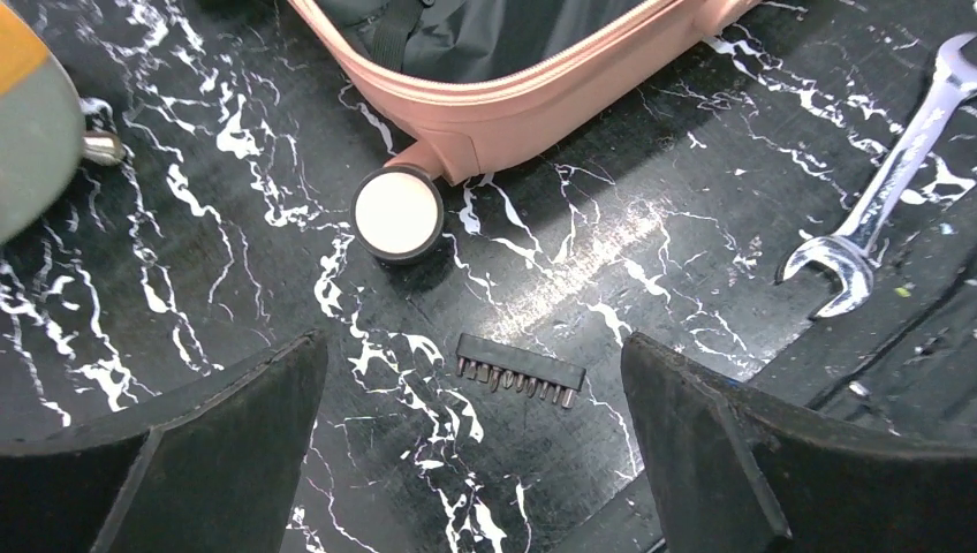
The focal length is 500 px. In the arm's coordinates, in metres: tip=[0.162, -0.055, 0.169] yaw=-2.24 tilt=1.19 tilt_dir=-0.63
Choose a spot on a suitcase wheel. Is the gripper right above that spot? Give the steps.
Suitcase wheel: pixel (398, 206)
Spot straight below the gripper: (498, 391)
Offset right in the picture ≈ -0.053 m
Offset up in the picture ≈ 0.098 m
Picture right, in the arm's axes = (cos(yaw), sin(yaw)) = (cos(-2.24), sin(-2.24)) = (-0.620, -0.784)
Picture up, in the arm's axes = (-sin(yaw), cos(yaw)) = (0.784, -0.620)
Move = offset right × picture right + offset up × picture up = -0.053 × (-0.620, -0.784) + 0.098 × (0.784, -0.620) = (0.110, -0.019) m
New position = tip + move = (0.162, -0.055) + (0.110, -0.019) = (0.272, -0.074) m
Distance to move = √(0.110² + (-0.019)²) = 0.112 m
Lined up (within 0.02 m)? 0.112 ≥ 0.02, so no
